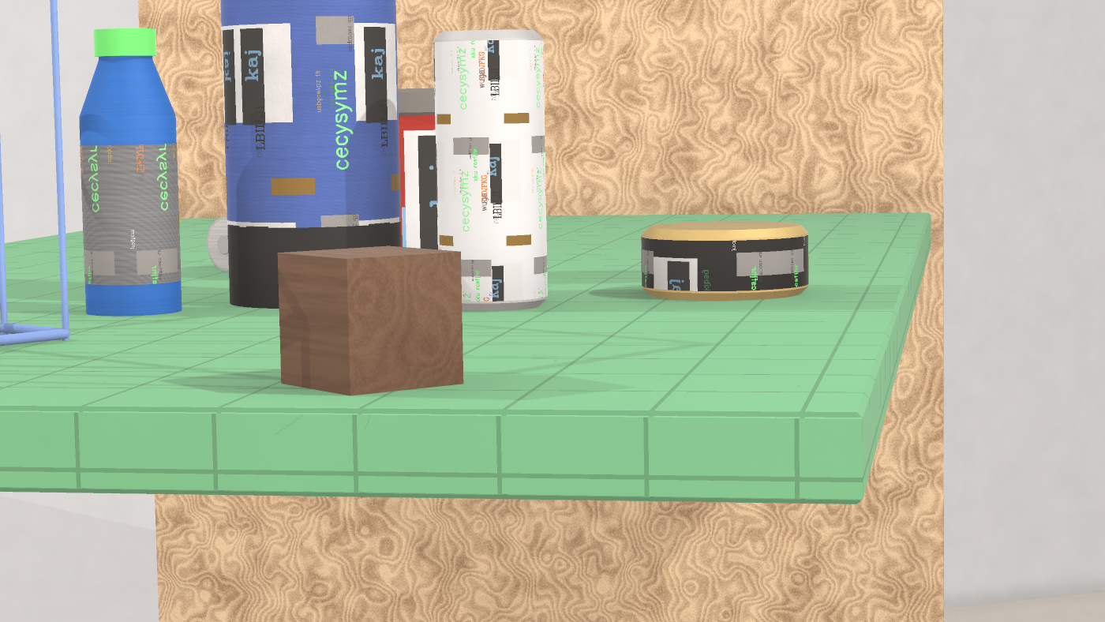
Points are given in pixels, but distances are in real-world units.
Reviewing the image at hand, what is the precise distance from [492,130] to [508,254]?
0.060 metres

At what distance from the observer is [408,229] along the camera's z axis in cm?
125.9

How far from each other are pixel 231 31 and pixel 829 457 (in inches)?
20.01

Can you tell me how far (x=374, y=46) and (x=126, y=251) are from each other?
159 millimetres

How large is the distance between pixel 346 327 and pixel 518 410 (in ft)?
0.254

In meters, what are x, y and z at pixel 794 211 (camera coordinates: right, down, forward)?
(0.204, -0.084, 1.947)

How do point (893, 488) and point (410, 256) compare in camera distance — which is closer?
point (410, 256)

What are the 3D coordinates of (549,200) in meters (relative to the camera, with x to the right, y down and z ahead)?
(-0.002, -0.095, 1.983)

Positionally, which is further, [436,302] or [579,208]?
[579,208]

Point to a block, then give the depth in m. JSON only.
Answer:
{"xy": [370, 319], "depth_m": 0.803}

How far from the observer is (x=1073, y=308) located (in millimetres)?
4485

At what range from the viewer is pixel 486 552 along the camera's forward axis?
2.023 meters

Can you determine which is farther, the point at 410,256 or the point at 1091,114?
the point at 1091,114

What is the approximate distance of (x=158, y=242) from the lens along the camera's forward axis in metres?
1.117

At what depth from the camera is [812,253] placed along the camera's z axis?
1463 mm

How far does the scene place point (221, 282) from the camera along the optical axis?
131.5cm

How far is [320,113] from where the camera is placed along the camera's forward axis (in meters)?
1.130

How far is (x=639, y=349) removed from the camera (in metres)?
0.931
